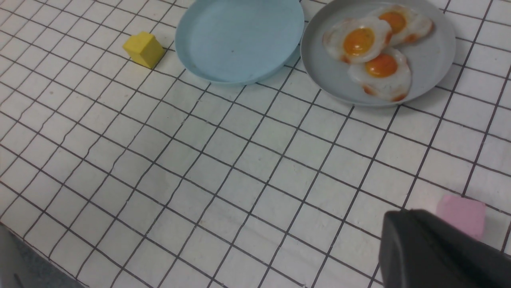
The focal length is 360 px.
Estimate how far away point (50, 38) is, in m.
0.608
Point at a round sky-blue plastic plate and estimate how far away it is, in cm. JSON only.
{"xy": [240, 39], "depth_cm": 52.6}
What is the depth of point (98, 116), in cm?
51.6
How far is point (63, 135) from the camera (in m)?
0.512
